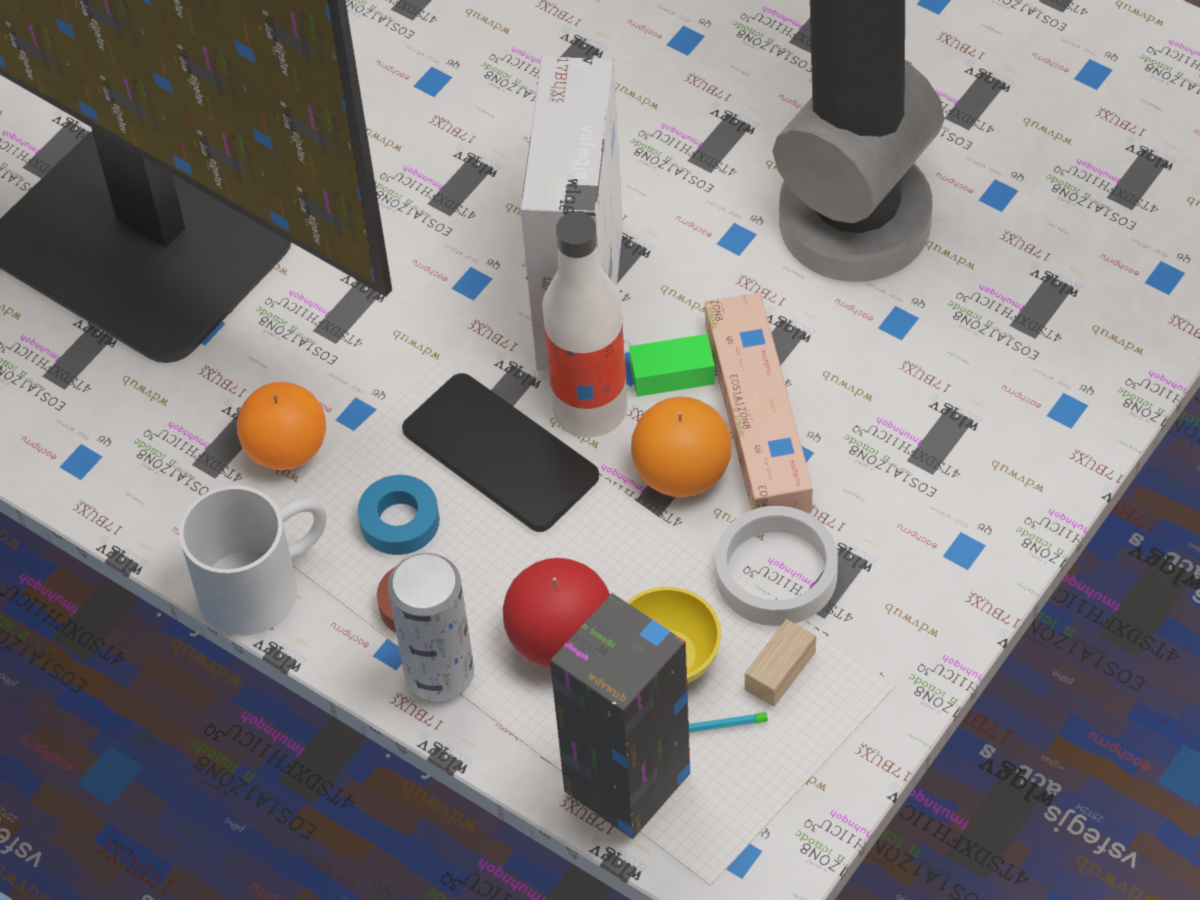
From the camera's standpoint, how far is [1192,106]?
2631 millimetres

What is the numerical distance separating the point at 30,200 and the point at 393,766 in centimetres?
88.0

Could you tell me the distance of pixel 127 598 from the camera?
3.386m

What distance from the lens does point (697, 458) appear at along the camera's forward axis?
7.810ft

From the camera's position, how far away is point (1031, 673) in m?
3.288

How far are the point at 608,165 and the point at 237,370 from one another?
0.354m

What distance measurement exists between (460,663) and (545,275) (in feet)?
1.029

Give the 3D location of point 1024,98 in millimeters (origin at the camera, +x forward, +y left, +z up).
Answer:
(2643, -360, 298)

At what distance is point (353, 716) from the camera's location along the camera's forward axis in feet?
7.680

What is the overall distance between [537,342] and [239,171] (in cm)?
27.8

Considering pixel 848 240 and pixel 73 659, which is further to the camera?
pixel 73 659

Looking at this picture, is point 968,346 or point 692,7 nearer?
point 968,346

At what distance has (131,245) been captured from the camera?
2583 mm

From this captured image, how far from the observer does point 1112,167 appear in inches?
102.28

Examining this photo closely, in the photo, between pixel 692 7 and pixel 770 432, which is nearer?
pixel 770 432

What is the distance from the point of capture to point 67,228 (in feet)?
8.515

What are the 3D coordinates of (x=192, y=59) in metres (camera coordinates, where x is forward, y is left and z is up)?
(2.284, 0.299, 0.286)
